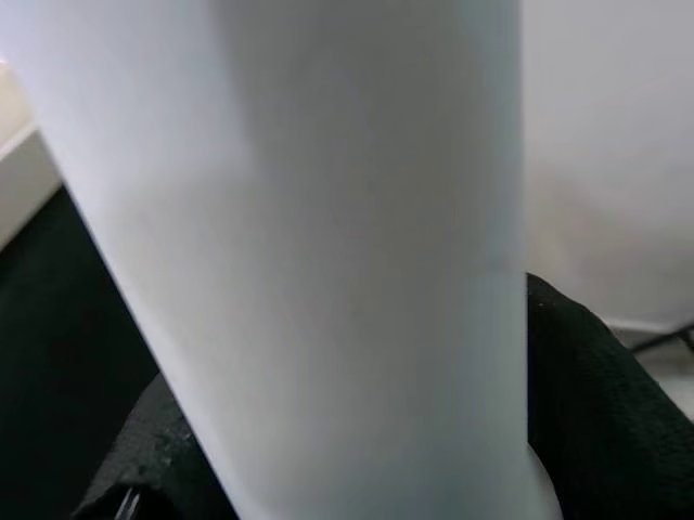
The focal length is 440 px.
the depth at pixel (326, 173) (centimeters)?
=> Around 5.1 cm
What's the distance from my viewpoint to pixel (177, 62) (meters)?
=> Around 0.048 m
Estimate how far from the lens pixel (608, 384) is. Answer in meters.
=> Around 0.060 m
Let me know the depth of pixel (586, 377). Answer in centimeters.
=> Around 6.2 cm
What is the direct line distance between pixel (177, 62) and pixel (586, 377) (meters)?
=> Around 0.065 m
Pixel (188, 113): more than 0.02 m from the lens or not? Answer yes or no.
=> Yes
